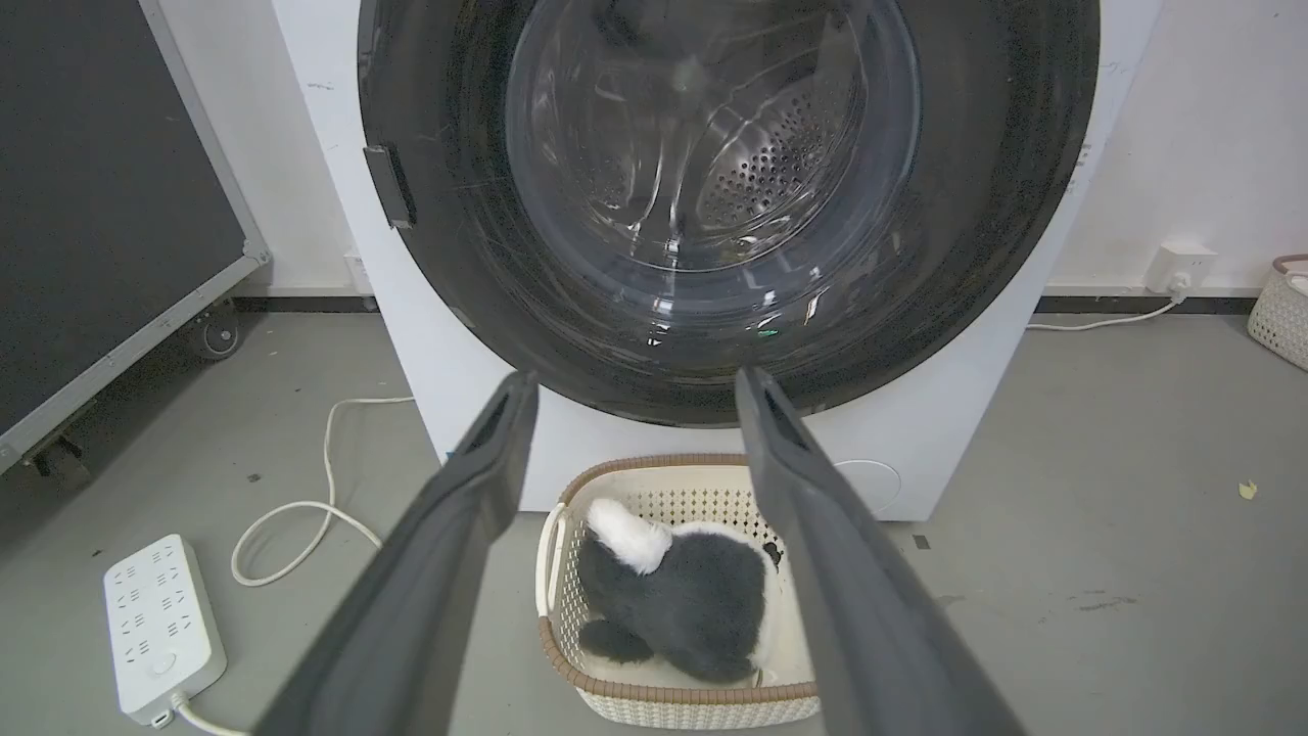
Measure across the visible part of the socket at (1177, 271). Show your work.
Physical size: about 10.3 cm
Opposite edges: (1167, 293), (1192, 243)
Size in the image = sqrt((1192 - 1167)^2 + (293 - 243)^2) = 56 px
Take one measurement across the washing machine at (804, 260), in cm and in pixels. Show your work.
Physical size: about 59.7 cm
Opposite edges: (363, 260), (1054, 260)
Size in the image = 1054 - 363 = 691 px
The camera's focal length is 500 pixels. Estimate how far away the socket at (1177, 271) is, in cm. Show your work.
Depth = focal length * physical size / size in the image = 500 * 10.3 / 56 = 92.0 cm
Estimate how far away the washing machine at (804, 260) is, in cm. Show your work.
Depth = focal length * physical size / size in the image = 500 * 59.7 / 691 = 43.2 cm
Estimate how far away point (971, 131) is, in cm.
32.0
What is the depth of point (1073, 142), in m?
0.309
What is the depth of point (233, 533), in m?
0.671
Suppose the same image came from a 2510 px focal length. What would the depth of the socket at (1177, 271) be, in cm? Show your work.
Depth = focal length * physical size / size in the image = 2510 * 10.3 / 56 = 461.7 cm
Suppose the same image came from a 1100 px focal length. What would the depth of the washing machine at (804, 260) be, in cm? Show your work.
Depth = focal length * physical size / size in the image = 1100 * 59.7 / 691 = 95.0 cm
